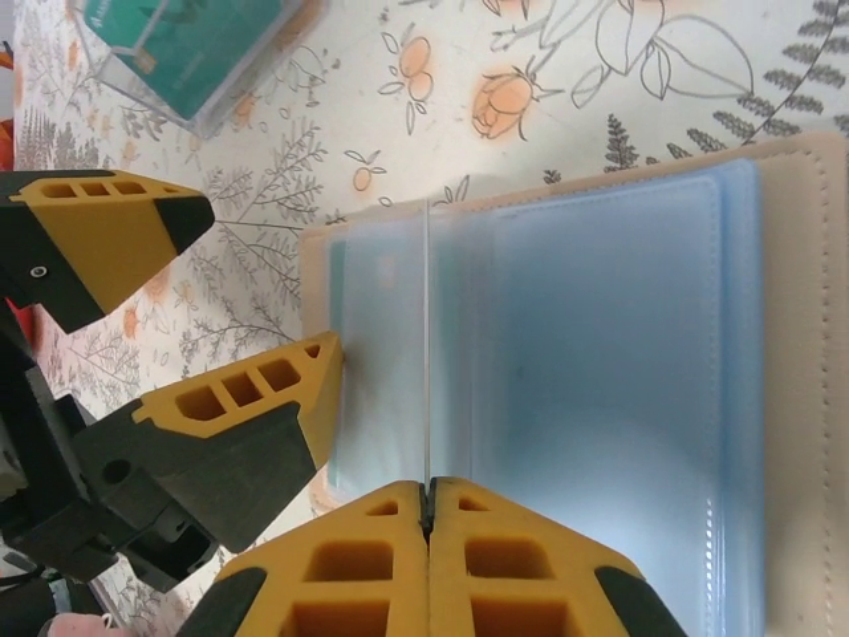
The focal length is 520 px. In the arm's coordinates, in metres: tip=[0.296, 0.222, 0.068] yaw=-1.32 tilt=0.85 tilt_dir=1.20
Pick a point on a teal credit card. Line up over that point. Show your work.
Teal credit card: pixel (183, 47)
Going straight down, the gripper lands at: (560, 454)
Offset right in the image ≈ -0.156 m
Offset up in the image ≈ 0.146 m
Image right, in the arm's axes = (cos(yaw), sin(yaw)) = (cos(-1.32), sin(-1.32)) = (0.248, -0.969)
Image up, in the arm's axes = (-sin(yaw), cos(yaw)) = (0.969, 0.248)
Move = offset right × image right + offset up × image up = -0.156 × (0.248, -0.969) + 0.146 × (0.969, 0.248) = (0.103, 0.187) m
Target = tip + move = (0.296, 0.222) + (0.103, 0.187) = (0.399, 0.409) m
Distance to move = √(0.103² + 0.187²) = 0.213 m
Lined up to begin with (within 0.02 m)? 0.213 ≥ 0.02, so no
